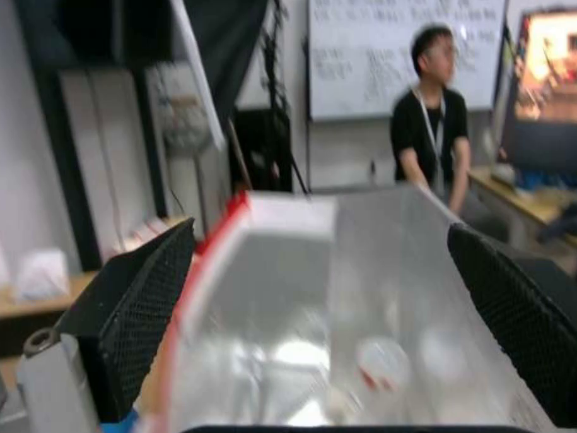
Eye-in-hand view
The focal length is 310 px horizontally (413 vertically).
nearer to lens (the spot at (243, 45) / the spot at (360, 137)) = the spot at (243, 45)
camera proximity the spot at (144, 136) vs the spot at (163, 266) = the spot at (163, 266)
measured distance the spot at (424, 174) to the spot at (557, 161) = 680 millimeters
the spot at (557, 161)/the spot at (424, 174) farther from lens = the spot at (424, 174)
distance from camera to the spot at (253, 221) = 329 millimeters
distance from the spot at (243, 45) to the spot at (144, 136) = 495 millimeters
